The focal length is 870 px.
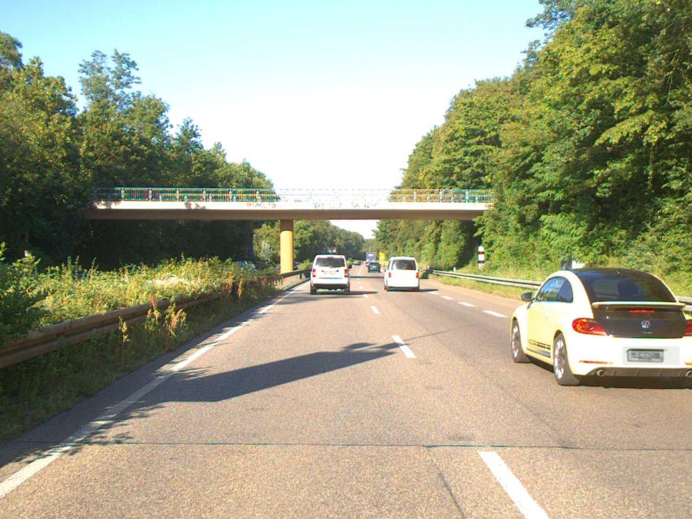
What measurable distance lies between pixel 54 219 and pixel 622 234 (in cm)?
4303

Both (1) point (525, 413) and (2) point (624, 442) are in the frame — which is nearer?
(2) point (624, 442)

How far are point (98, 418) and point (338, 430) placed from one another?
7.83ft

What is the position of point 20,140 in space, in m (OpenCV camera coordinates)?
(-16.14, -5.61, 42.91)

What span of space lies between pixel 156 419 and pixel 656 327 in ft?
18.1

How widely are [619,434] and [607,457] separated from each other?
1.06m

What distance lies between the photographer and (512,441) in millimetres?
7463

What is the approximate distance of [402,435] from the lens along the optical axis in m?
7.68

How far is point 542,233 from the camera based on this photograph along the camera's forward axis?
47.4m

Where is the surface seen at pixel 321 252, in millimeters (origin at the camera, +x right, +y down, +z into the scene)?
(-1114, -306, 39242)

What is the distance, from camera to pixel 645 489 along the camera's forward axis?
598 cm

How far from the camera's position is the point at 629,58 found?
29.6 meters

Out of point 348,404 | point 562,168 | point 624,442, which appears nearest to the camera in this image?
point 624,442

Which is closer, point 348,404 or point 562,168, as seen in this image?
point 348,404

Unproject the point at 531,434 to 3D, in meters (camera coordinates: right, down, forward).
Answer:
(1.66, 1.49, 7.78)

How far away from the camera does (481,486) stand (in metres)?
5.99

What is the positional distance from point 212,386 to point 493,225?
2219 inches

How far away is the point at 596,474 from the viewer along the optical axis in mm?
6399

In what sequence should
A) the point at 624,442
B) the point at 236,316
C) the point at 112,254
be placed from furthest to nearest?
the point at 112,254, the point at 236,316, the point at 624,442

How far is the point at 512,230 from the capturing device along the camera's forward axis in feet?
184

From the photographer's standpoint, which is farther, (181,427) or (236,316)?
(236,316)

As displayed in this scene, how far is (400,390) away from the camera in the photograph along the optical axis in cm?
1039

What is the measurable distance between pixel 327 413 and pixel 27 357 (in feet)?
10.6
